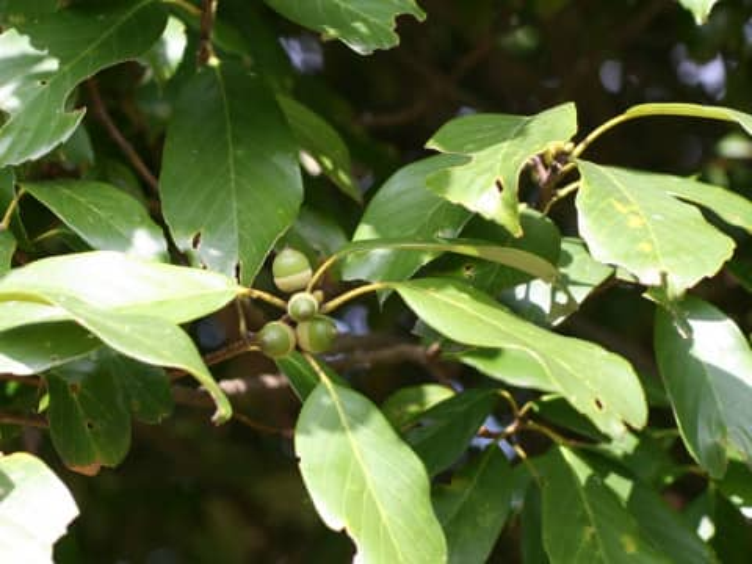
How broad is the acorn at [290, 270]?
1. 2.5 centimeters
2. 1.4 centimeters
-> 2
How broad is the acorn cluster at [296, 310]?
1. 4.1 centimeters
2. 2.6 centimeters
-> 2
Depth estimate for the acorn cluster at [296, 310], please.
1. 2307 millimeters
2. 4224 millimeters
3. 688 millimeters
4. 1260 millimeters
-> 3
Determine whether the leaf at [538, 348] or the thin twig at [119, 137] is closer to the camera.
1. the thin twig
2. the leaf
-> 2
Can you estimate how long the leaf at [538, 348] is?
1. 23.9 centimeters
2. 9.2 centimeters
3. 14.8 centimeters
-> 2
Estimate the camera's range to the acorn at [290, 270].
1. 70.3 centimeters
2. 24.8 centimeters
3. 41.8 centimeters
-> 1
